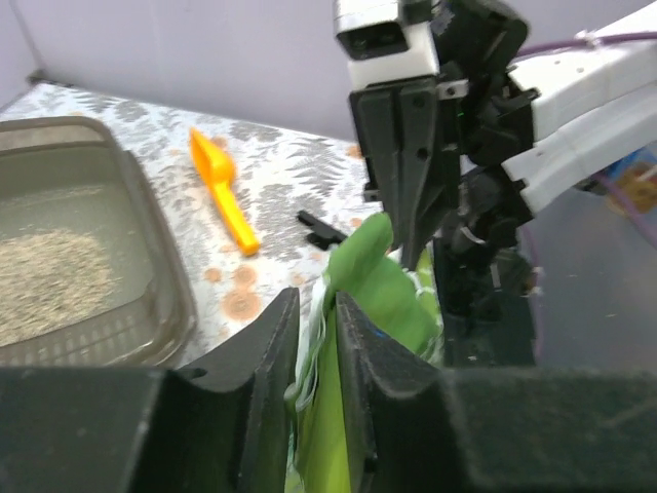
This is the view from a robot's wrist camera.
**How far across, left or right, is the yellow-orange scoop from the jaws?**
14.3 cm left.

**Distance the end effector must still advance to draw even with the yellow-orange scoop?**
35.5 cm.

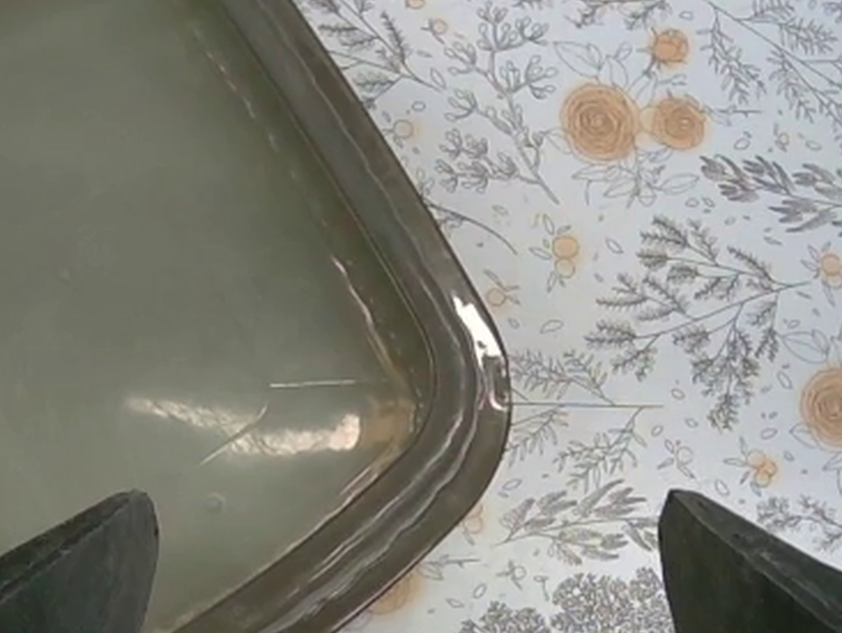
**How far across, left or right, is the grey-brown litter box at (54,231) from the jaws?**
15.6 cm left.

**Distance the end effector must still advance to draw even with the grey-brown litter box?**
22.4 cm.

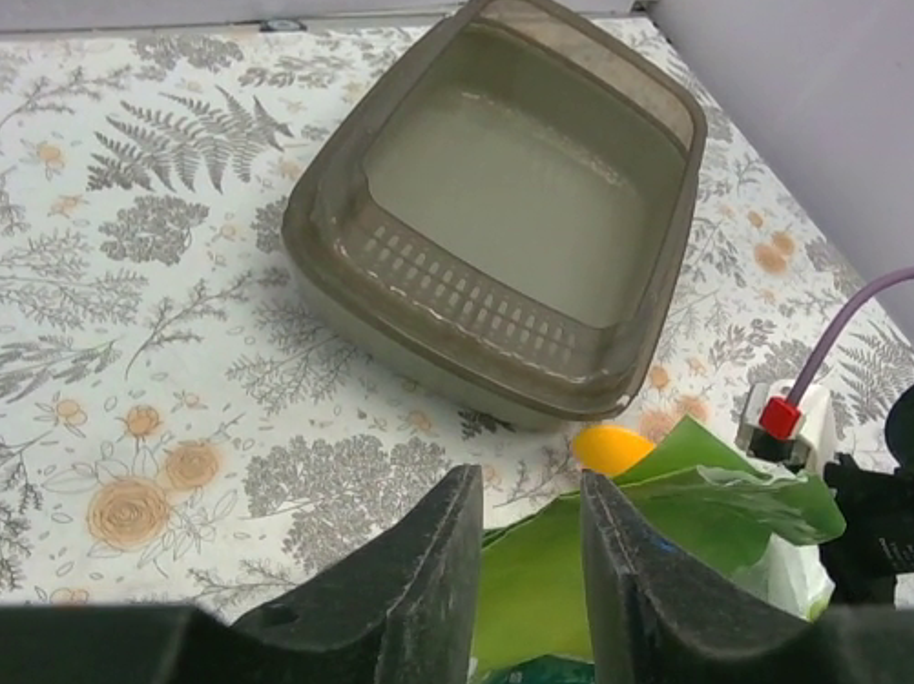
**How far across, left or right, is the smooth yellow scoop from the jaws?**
4.9 cm right.

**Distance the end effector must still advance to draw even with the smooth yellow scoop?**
19.4 cm.

